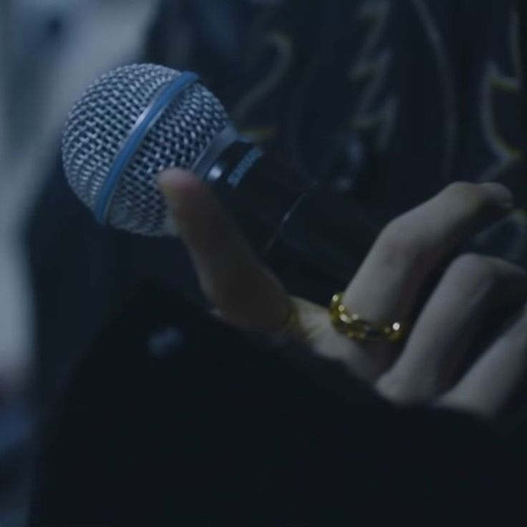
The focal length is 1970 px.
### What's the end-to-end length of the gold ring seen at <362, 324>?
That's around 2.1cm.

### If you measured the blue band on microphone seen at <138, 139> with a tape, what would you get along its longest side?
5.0cm.

